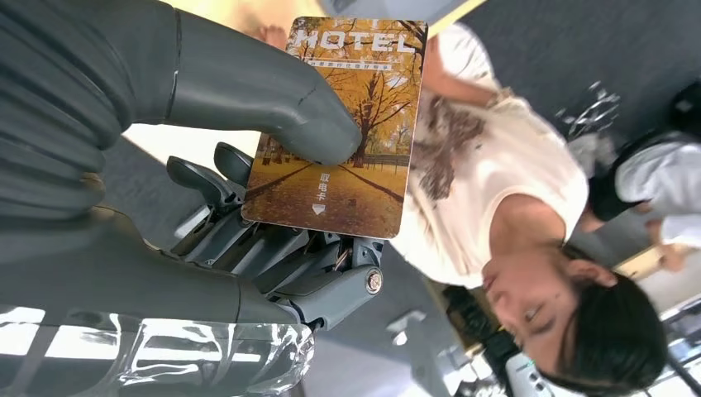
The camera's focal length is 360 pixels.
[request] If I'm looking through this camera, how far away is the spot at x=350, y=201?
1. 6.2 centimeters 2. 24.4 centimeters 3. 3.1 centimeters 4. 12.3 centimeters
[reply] 4.
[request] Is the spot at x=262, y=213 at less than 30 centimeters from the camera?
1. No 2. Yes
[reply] 2.
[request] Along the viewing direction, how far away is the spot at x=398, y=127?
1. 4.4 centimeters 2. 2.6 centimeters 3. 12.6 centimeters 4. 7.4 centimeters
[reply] 3.
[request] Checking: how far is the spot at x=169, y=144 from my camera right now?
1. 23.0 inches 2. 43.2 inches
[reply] 1.
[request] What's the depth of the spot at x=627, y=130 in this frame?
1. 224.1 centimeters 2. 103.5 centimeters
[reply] 1.
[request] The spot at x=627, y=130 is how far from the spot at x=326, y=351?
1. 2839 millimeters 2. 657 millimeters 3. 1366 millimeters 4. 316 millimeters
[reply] 1.
